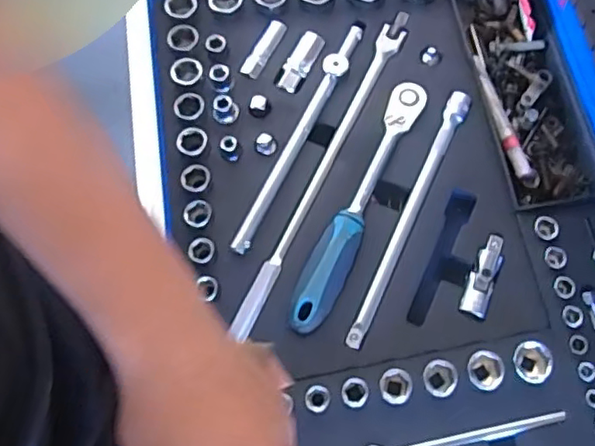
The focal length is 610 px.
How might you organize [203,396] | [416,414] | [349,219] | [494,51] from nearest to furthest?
[203,396], [416,414], [349,219], [494,51]

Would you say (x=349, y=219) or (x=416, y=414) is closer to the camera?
(x=416, y=414)

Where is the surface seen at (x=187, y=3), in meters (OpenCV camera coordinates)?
(-0.105, -0.212, 0.594)

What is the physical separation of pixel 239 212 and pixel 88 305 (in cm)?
21.7

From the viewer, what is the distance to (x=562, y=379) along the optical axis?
1.498 feet

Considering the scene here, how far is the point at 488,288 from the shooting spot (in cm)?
48.8

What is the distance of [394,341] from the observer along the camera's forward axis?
1.580 ft

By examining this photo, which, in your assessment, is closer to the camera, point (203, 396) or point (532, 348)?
point (203, 396)

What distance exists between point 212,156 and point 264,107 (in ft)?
0.216

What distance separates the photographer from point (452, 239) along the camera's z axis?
50.6cm

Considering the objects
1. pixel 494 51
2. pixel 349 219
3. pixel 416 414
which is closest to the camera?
pixel 416 414

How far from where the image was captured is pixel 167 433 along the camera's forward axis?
0.305 meters

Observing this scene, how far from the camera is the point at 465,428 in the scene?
1.492 feet

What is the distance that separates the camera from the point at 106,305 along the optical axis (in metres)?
0.315

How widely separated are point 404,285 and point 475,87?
0.667 feet

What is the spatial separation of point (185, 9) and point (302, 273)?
290 millimetres

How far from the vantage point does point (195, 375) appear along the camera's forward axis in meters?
0.316

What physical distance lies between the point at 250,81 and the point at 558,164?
0.298 m

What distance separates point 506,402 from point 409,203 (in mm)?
178

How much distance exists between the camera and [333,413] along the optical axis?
0.459 metres

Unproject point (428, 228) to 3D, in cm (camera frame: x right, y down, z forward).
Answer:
(11.2, 0.4, 51.1)

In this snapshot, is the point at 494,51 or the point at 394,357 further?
the point at 494,51

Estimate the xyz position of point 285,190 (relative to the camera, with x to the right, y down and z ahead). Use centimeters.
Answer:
(-0.9, -2.9, 53.1)
